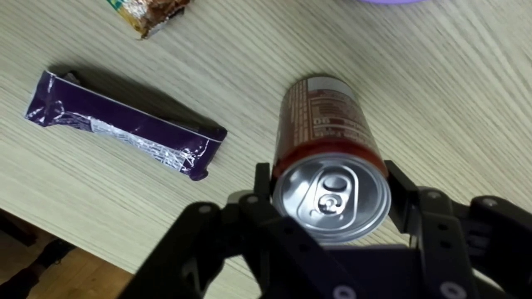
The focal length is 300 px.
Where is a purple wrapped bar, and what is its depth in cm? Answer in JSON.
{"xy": [129, 124], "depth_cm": 21.7}
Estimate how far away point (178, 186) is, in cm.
27.6
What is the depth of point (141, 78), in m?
0.229
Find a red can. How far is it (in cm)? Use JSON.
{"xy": [328, 112], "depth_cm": 16.1}
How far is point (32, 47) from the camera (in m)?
0.226
